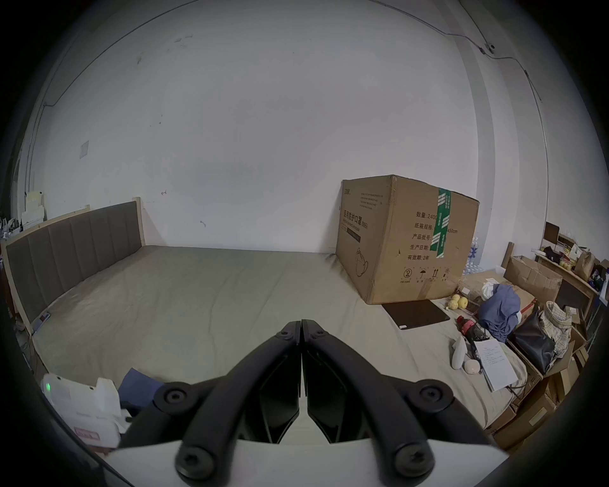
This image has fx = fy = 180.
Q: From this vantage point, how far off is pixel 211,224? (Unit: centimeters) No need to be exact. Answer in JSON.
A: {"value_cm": 111}
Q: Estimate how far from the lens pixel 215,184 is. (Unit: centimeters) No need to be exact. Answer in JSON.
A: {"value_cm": 104}
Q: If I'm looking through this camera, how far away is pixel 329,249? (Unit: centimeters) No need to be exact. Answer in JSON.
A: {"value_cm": 124}
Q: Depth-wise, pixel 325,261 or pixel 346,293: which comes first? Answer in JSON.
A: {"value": "pixel 346,293"}
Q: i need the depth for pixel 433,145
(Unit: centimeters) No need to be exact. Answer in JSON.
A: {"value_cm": 105}
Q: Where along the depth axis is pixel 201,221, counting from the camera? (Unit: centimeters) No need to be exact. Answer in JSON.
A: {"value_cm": 110}
